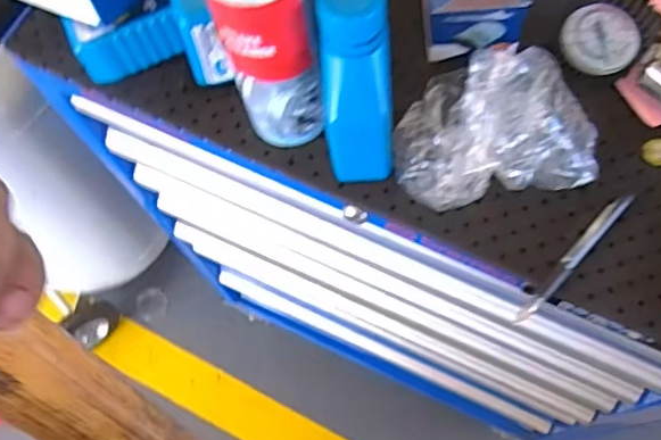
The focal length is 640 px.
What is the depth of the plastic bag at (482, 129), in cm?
45.6
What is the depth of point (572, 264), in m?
0.462
